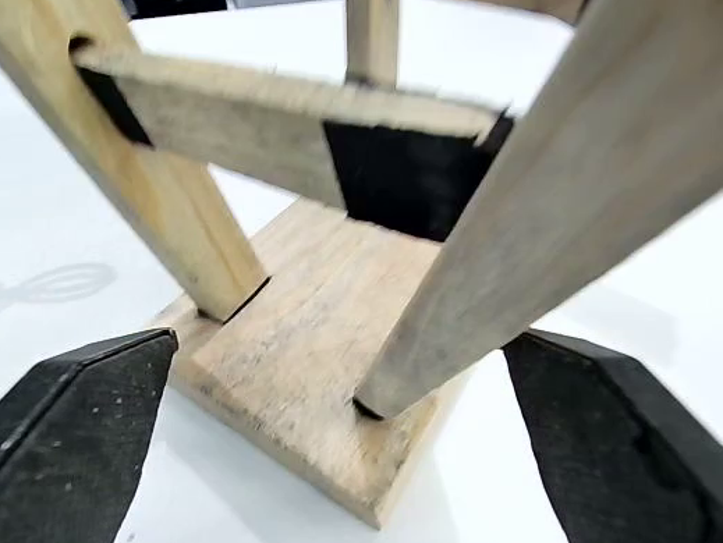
Does the camera see the point at column 106, row 181 at a greater distance than the point at column 392, row 443?
[A] No
[B] Yes
[A] No
Tell me whether the point at column 420, row 300 is closer to the camera than the point at column 252, row 333.
[A] Yes
[B] No
[A] Yes
i need the depth for the point at column 48, row 84
[A] 0.151 m
[B] 0.102 m
[C] 0.069 m
[D] 0.224 m
[B] 0.102 m
